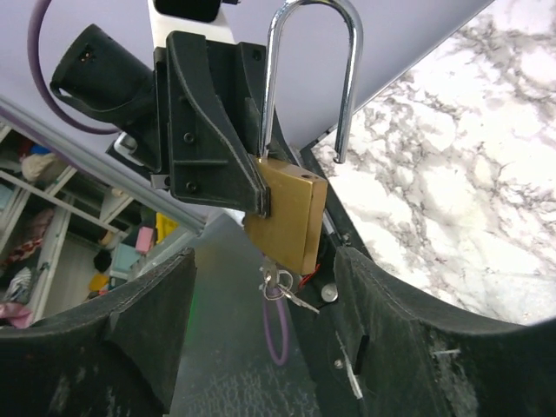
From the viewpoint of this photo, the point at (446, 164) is 500 millimetres away.
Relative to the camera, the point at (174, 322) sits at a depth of 118 millimetres.
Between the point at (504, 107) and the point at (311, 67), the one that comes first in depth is the point at (504, 107).
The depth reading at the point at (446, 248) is 440 millimetres.
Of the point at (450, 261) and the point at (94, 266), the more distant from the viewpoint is the point at (94, 266).
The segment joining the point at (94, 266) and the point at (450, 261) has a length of 2895 millimetres.
